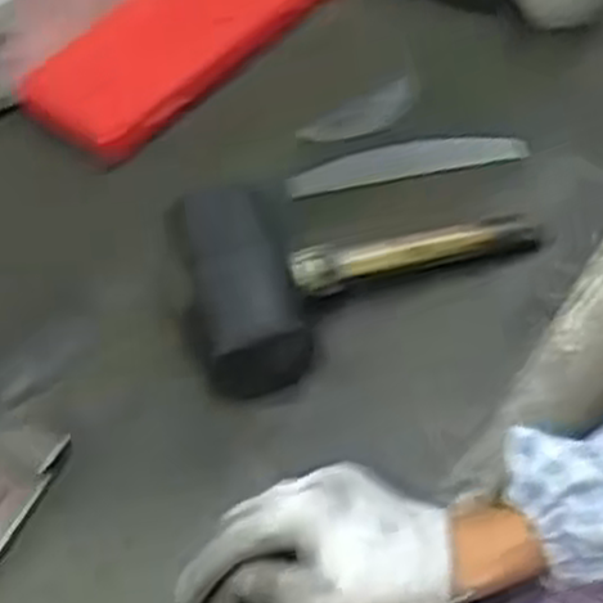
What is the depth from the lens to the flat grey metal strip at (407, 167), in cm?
68.9
